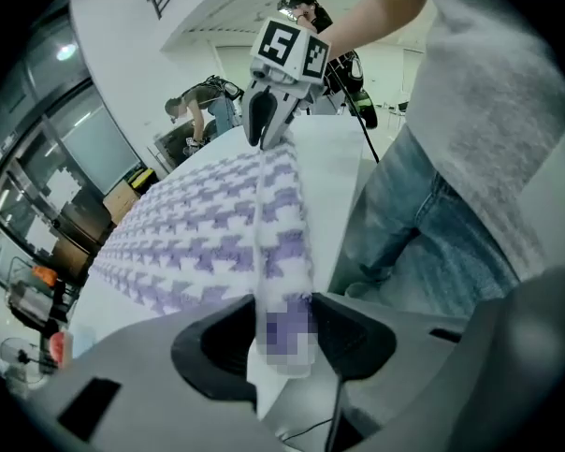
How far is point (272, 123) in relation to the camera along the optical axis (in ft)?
0.587

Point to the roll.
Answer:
[283, 221]

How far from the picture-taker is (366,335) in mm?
45

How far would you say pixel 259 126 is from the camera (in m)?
0.210

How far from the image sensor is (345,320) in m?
0.061

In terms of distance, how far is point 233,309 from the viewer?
7.9 centimetres

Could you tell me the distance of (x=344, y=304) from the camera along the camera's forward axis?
0.076m
